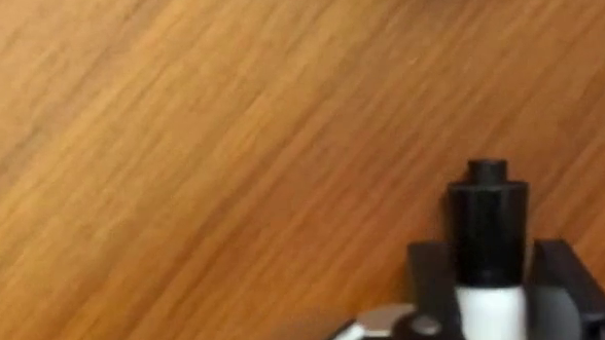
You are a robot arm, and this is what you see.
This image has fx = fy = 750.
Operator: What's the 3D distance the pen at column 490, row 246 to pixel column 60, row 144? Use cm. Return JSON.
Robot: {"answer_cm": 9.8}
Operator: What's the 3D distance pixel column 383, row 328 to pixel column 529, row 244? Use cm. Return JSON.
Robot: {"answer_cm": 6.3}
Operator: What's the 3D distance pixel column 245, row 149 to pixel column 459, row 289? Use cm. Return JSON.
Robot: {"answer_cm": 5.8}
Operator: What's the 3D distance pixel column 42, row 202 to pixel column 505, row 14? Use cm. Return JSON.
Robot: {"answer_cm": 11.4}
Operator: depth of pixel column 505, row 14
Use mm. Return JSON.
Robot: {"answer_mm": 174}
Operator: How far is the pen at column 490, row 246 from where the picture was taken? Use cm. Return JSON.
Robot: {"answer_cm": 15.6}
